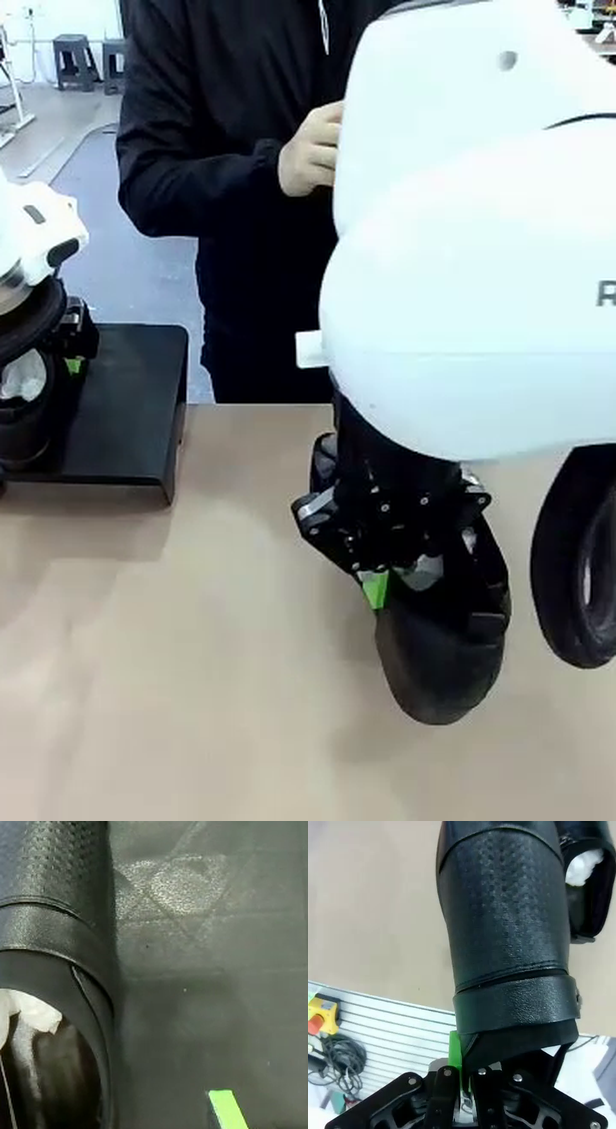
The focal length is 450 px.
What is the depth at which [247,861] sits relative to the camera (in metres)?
0.26

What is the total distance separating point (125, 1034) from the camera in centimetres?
26.8

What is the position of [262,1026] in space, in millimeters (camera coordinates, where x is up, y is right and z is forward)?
(-30, 66, 265)

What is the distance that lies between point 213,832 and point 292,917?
0.07 metres

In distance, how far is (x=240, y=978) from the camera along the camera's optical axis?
26.4 centimetres

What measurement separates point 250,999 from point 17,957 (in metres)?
0.15

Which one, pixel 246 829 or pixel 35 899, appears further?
pixel 246 829

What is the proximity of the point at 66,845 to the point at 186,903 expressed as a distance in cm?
8.6

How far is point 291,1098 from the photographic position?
0.27 meters

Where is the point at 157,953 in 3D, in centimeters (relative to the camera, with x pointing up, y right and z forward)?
(1.3, 0.2, 26.4)

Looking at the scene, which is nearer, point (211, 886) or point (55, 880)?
point (55, 880)

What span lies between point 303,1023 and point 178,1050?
7.9cm

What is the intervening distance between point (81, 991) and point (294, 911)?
0.15 metres

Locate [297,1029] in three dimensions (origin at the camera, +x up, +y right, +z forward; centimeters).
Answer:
(-3.2, 8.8, 26.5)

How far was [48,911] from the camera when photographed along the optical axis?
0.18 metres

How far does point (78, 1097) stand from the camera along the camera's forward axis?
232 mm

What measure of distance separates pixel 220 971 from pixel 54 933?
0.387 ft

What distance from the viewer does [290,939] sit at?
261 millimetres

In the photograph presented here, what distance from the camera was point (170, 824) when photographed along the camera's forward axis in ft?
0.85

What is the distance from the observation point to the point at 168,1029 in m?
0.27
